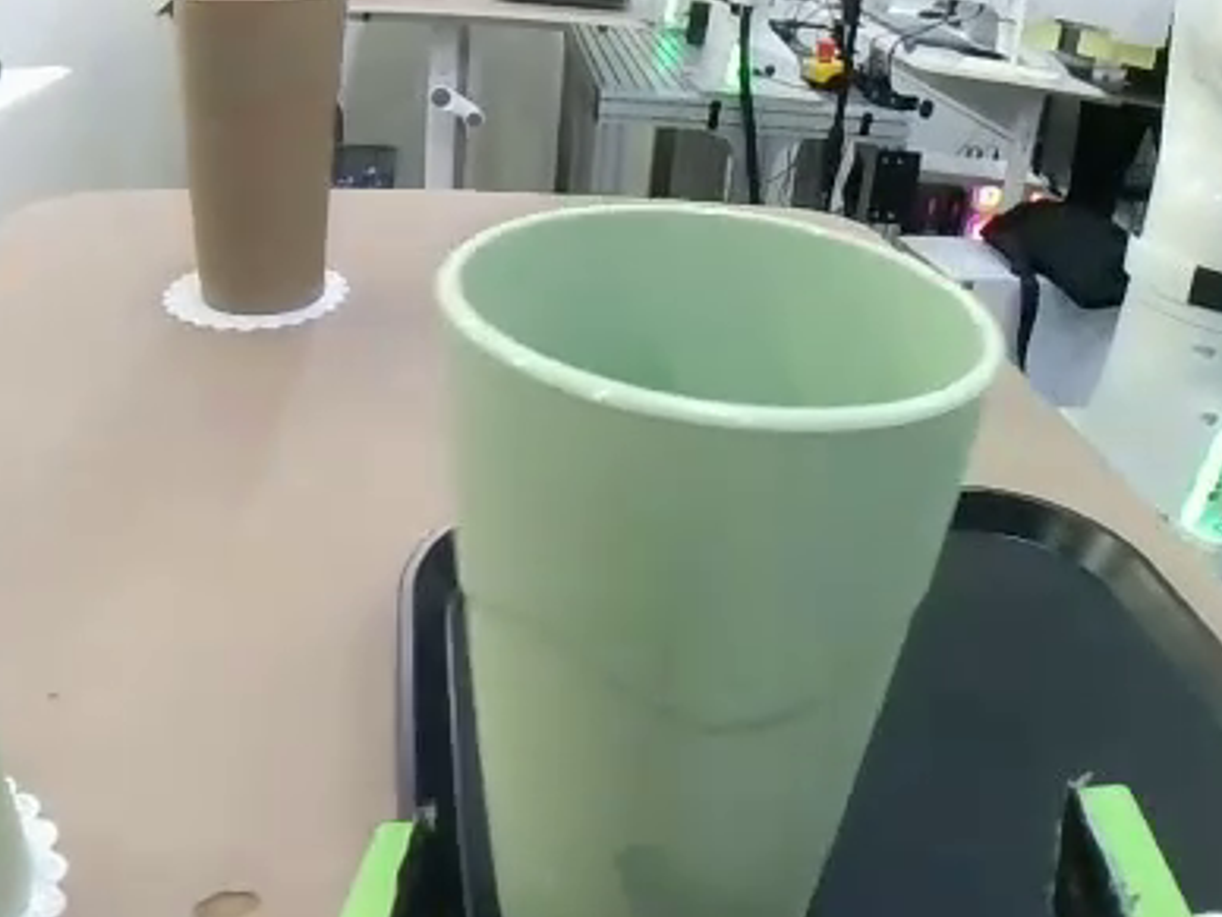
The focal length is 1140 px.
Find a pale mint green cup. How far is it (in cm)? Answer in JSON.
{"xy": [606, 417], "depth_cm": 13.9}
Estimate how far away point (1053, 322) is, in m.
2.06
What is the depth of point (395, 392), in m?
0.47
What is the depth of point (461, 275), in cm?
16.8
